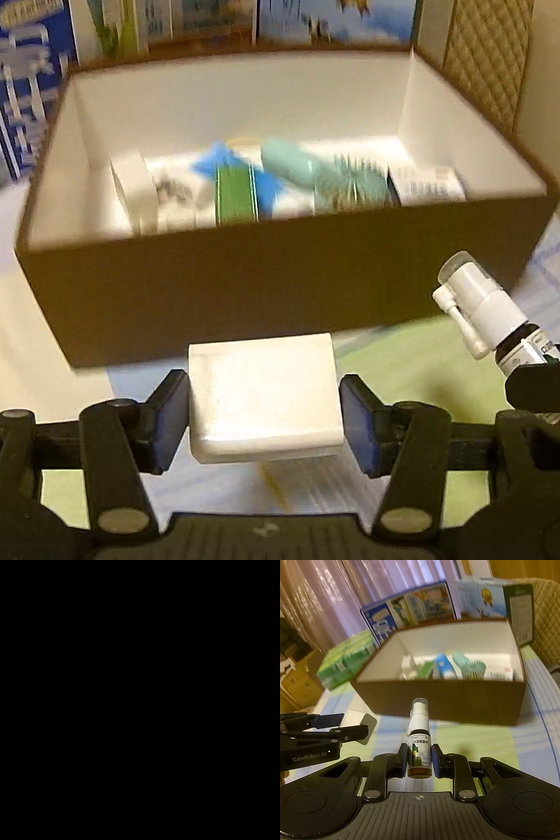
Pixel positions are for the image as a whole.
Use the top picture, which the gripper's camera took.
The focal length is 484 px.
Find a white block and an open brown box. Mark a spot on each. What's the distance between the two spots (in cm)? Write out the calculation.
White block: at (263, 405), depth ~ 14.8 cm
Open brown box: at (278, 301), depth ~ 29.5 cm
Difference in the image plane ~ 2.4 cm
Depth difference = 29.5 - 14.8 = 14.7 cm
Distance = sqrt(difference in the image plane**2 + depth difference**2) = sqrt(2.4**2 + 14.7**2) = 14.9 cm
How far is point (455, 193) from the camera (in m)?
0.39
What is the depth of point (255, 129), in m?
0.48
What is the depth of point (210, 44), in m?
0.45
